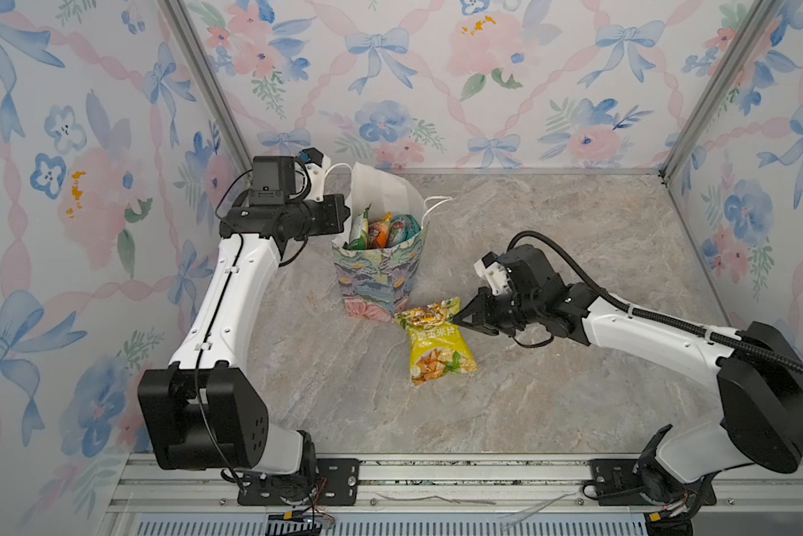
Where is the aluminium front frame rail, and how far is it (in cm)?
(404, 498), 74.3 cm
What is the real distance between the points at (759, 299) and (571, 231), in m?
0.410
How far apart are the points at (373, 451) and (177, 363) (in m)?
0.480
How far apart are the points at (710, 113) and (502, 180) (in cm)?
53.1
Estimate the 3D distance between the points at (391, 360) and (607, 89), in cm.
80.6
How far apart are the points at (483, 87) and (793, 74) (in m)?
0.617
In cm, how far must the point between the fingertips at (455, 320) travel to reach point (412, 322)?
8.1
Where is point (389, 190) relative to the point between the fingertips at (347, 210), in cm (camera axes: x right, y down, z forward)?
7.4, -4.1, 5.5
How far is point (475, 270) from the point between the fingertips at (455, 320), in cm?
10.3
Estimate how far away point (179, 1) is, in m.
0.886
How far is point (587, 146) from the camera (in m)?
1.210
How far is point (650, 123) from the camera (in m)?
1.146
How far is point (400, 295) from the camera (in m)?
0.889
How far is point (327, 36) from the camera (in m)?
0.968
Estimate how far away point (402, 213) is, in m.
0.945
